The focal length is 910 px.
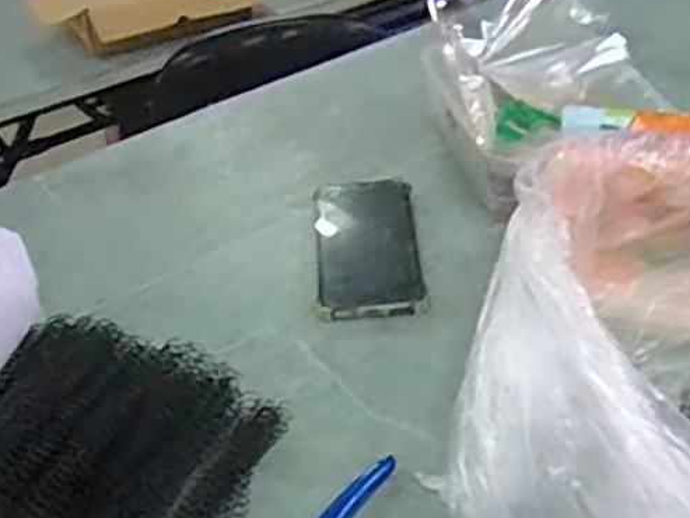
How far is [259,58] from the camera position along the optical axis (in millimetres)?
1383

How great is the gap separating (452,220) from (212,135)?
11.78 inches

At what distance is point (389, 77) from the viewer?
1.029 meters

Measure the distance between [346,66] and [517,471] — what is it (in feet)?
2.211

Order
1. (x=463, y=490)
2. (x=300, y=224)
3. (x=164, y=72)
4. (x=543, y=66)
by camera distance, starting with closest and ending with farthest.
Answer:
(x=463, y=490) < (x=300, y=224) < (x=543, y=66) < (x=164, y=72)

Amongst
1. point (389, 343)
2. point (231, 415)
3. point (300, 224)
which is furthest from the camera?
point (300, 224)

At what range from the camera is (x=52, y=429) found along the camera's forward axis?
1.737 feet

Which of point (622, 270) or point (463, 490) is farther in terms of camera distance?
point (622, 270)

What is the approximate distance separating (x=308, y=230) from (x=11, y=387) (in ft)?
0.964

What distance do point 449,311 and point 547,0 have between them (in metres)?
0.367

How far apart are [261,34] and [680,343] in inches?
37.39

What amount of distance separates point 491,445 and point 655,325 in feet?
0.539

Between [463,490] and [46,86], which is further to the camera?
[46,86]

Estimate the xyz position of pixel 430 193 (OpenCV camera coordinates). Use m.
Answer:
(0.072, -0.055, 0.785)

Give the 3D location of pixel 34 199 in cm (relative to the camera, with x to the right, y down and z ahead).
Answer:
(-28.7, -5.5, 82.3)

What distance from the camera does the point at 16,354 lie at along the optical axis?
1.883ft

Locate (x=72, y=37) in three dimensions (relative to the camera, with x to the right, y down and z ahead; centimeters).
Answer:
(-44.7, -36.4, 146.0)

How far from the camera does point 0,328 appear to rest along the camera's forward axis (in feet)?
1.889

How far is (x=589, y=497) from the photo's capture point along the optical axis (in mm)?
449

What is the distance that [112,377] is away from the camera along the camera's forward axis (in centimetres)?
56.2

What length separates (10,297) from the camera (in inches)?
23.23

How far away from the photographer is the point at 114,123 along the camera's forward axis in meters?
1.480

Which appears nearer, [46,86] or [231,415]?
[231,415]
